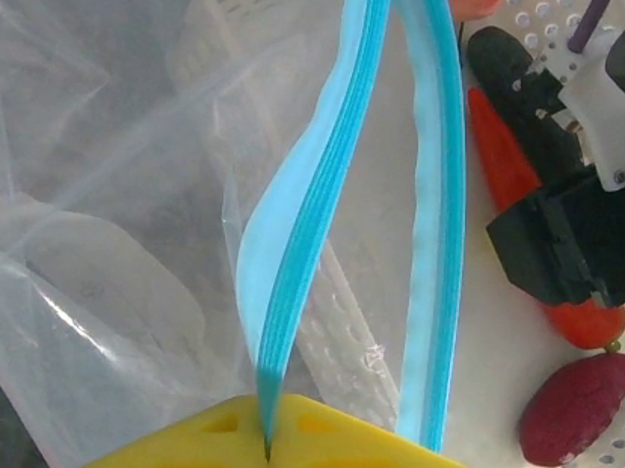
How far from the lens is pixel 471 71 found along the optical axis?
38.6 cm

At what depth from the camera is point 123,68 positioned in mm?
276

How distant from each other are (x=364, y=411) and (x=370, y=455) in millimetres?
206

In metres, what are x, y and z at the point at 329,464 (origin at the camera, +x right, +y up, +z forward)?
(0.002, -0.027, 0.072)

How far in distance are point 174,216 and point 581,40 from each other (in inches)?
8.70

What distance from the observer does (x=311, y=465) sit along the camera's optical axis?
2.78 inches

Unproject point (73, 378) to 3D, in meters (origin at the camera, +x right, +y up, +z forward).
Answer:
(-0.108, -0.065, 0.262)

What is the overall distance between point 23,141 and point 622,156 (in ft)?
0.89

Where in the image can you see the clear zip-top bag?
[36,221]

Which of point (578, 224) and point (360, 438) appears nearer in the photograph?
point (360, 438)

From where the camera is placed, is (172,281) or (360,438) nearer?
(360,438)

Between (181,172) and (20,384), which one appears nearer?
(20,384)

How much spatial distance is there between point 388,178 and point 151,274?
14.9 cm

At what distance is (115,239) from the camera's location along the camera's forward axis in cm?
27.4

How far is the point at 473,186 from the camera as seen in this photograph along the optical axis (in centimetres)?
38.5

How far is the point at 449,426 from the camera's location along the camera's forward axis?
0.36 m

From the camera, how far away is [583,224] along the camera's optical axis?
0.935ft

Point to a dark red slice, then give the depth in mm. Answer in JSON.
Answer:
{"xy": [580, 405], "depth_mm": 371}

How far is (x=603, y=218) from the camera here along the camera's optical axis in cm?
28.5
